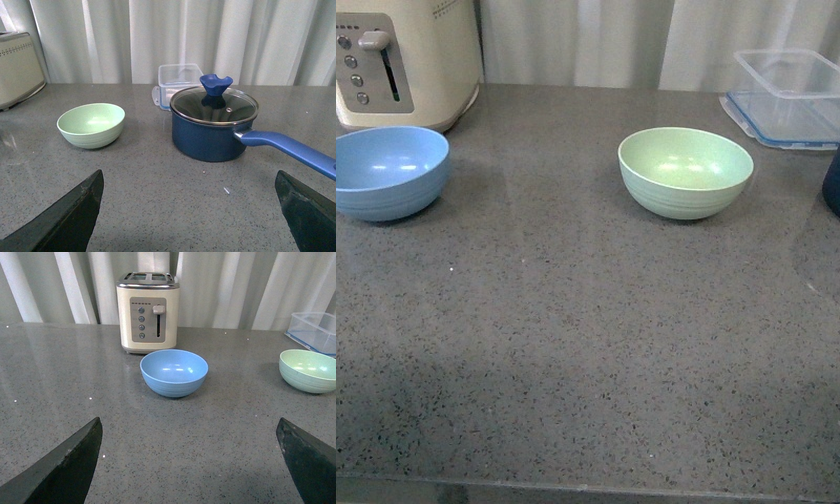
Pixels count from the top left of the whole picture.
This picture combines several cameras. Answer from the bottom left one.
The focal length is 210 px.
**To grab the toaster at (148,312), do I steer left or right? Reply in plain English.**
In the photo, the toaster at (148,312) is found to the left of the gripper.

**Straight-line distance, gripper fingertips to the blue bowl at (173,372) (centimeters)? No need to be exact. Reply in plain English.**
The gap from the gripper tips to the blue bowl at (173,372) is around 38 centimeters.

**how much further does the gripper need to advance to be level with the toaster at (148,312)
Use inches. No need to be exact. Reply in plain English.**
The along-axis distance from the fingertips to the toaster at (148,312) works out to 17 inches.

